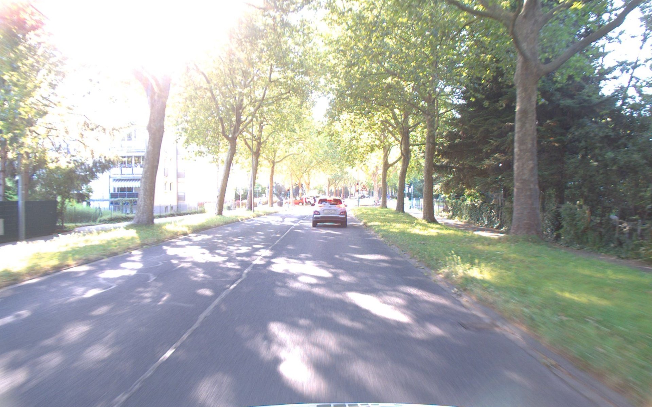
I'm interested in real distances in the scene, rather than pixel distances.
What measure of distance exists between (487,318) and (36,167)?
27.0 metres

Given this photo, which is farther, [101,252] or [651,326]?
[101,252]

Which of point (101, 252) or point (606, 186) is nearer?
point (101, 252)

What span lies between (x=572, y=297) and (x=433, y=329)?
2.19m

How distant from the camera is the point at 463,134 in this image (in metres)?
36.3

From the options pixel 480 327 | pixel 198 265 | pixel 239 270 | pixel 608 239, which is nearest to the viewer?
pixel 480 327

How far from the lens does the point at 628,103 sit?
23426mm

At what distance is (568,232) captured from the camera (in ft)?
77.1

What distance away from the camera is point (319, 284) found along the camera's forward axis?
372 inches

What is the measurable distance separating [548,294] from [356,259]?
6354 mm

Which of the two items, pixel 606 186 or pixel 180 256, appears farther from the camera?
pixel 606 186

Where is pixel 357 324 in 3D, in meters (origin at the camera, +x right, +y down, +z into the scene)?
(0.31, 1.45, 6.68)

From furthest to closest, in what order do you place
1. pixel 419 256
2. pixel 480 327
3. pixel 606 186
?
pixel 606 186 > pixel 419 256 > pixel 480 327

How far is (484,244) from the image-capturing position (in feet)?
49.5

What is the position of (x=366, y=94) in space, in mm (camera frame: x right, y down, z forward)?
(2051, -5874, 31898)

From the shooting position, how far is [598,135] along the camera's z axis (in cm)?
2335

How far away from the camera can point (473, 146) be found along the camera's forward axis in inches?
1203

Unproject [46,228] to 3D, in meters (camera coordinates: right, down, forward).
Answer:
(-14.39, 1.36, 27.71)

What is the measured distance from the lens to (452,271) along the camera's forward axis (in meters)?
10.3

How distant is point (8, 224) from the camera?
80.5 ft

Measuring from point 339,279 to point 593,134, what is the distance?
702 inches

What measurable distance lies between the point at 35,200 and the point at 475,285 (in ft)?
80.4

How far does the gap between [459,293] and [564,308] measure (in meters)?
2.10
